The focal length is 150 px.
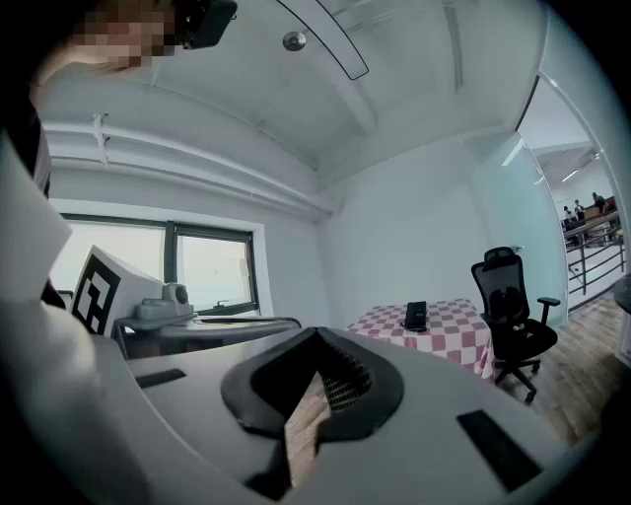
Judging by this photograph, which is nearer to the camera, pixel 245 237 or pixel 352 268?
pixel 245 237

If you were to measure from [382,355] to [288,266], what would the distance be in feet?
5.818

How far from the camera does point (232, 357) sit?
0.173 feet

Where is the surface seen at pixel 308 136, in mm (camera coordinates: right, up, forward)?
(-150, 1907, 2093)

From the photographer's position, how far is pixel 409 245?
1.611 metres

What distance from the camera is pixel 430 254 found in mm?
1467

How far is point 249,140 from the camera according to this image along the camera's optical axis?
158.1 cm

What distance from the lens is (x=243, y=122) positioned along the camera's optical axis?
4.995 feet

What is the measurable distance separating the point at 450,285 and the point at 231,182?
2.447m

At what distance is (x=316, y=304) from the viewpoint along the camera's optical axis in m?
2.063

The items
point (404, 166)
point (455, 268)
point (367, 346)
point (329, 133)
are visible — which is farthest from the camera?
point (329, 133)

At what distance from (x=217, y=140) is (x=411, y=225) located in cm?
242.9

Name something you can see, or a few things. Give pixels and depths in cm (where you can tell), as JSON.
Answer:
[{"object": "black office chair", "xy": [513, 306]}, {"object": "telephone", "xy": [416, 316], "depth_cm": 72.9}, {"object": "checked cloth", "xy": [463, 330]}]

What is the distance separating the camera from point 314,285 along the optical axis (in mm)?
2097

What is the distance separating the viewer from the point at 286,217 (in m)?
1.950

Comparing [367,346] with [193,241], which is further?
[193,241]

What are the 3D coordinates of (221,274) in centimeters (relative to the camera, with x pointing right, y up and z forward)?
(-101.2, -23.6, 140.9)

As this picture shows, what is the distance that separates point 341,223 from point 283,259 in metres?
1.020
